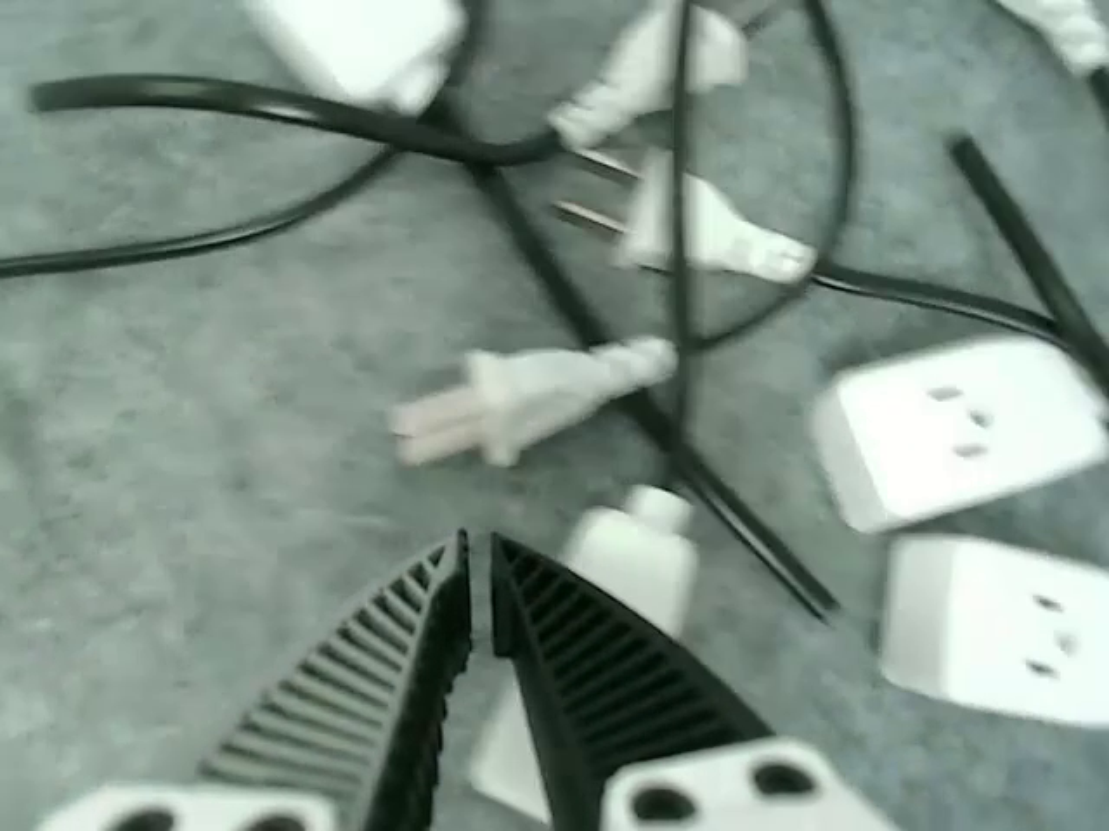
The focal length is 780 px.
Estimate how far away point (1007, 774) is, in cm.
16.4
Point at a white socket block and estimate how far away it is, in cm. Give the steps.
Location: (929, 433)
Opposite edges: (820, 462), (1091, 390)
Size in pixels = √((1091 − 820)² + (462 − 390)²) = 280 px
True size ≈ 5.5 cm
Distance = focal length × true size ÷ size in pixels = 780 × 5.5 ÷ 280 = 15.3 cm
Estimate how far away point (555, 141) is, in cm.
16.8
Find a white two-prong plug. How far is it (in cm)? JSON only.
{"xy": [725, 243], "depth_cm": 16.6}
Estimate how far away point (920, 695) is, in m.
0.164
